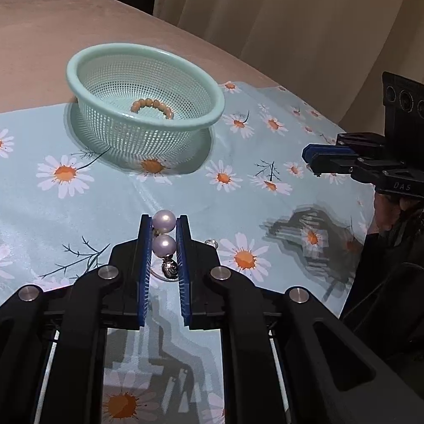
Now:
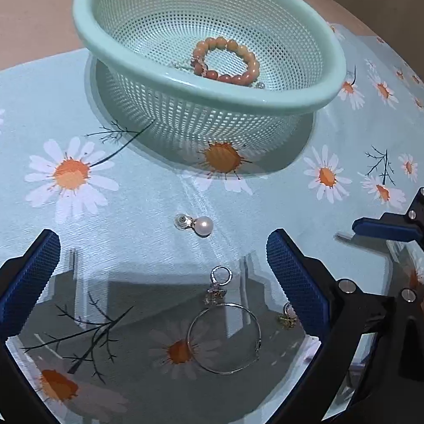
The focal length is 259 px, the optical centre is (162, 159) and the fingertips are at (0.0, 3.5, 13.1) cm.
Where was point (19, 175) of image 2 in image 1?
[30, 174]
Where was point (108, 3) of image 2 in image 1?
[85, 72]
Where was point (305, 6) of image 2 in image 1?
[204, 74]
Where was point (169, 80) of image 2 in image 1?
[125, 117]
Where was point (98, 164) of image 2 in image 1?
[80, 168]
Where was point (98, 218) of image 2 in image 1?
[84, 195]
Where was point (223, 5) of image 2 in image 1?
[151, 77]
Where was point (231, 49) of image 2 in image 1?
[155, 106]
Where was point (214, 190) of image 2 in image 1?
[148, 181]
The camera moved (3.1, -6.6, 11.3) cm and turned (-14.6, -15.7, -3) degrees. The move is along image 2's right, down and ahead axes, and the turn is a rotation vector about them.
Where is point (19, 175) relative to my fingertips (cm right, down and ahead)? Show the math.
Match in image 1: (30, 174)
Lens distortion: large, but it has little effect on this depth
Corrected for the turn = (30, 174) rotated by (14.6, 15.7, 3) degrees = (110, 104)
Parallax in x = 110 - 19 = 91 px
Pixels from centre = 110 - 162 = -52 px
Depth = (focal length * move right - pixels from centre * move ahead) / parallax = (259 * 3.1 - (-52) * 11.3) / 91 = (802.9 - (-587.6)) / 91 = 1390.5 / 91 = 15.3 cm
Right of the camera ~ -9.5 cm
Down from the camera ~ 1.1 cm
From the fingertips = (right, down, depth) - fingertips = (-9.5, 1.1, 15.3) - (0.0, 3.5, 13.1) = (-9.5, -2.4, 2.2) cm
Between the fingers? no
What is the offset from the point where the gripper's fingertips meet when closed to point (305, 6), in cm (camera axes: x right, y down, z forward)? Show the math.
Match in image 1: (204, 74)
Lens distortion: too large to triangulate
Depth ~ 18.2 cm
Right of the camera ~ 13.4 cm
Down from the camera ~ -14.3 cm
From the fingertips = (right, down, depth) - fingertips = (13.4, -14.3, 18.2) - (0.0, 3.5, 13.1) = (13.4, -17.8, 5.1) cm
Between the fingers? no
